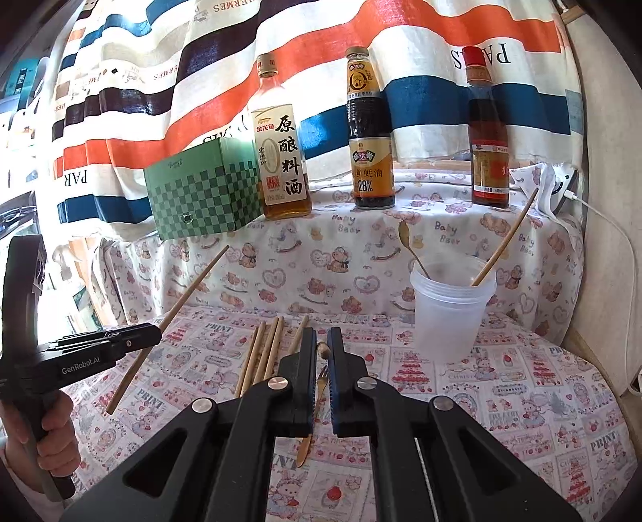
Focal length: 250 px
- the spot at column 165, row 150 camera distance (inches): 14.9
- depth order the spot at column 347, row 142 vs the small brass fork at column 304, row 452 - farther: spot at column 347, row 142
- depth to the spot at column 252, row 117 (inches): 11.0
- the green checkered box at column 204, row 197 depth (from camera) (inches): 12.2
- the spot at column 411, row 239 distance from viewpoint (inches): 11.8
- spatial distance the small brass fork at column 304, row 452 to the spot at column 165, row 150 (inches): 21.2
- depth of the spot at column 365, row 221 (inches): 11.9
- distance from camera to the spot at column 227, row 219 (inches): 12.6
